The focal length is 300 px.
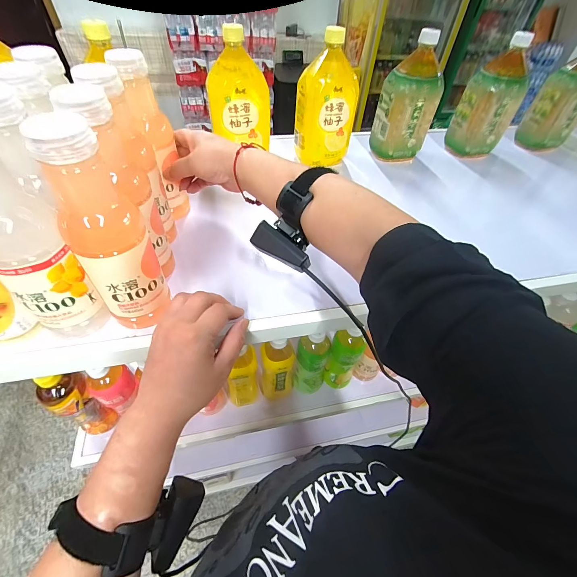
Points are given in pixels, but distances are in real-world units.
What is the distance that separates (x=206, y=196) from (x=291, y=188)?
0.249m

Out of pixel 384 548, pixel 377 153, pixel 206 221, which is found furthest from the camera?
pixel 377 153

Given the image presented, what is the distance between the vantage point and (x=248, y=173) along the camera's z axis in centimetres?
33.9

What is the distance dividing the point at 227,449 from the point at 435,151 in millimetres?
1047

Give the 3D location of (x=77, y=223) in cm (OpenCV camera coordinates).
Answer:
(-16.6, -5.1, 23.3)

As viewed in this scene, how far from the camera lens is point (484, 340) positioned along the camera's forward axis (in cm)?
18.6

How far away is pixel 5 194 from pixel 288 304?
0.268 metres

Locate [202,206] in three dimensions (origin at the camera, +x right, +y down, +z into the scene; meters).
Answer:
(-0.140, -0.133, 0.480)

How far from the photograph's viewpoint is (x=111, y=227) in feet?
0.816

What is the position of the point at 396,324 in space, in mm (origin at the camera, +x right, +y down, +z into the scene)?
(84, 28, 230)

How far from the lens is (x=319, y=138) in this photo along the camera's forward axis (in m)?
0.538

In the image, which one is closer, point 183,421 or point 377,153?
point 183,421

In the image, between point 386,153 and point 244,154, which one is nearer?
point 244,154

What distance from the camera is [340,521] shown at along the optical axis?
211mm

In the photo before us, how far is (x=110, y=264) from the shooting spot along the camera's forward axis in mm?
258

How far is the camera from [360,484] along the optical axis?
22.7 centimetres

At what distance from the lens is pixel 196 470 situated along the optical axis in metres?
0.917

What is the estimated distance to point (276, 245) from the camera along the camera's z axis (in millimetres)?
332

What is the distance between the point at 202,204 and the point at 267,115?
0.633ft

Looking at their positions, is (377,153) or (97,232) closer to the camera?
(97,232)

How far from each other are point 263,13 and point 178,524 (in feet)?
9.577

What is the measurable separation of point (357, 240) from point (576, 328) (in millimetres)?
1009

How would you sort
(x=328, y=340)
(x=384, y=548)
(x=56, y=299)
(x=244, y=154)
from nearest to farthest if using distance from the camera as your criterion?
(x=384, y=548)
(x=56, y=299)
(x=244, y=154)
(x=328, y=340)
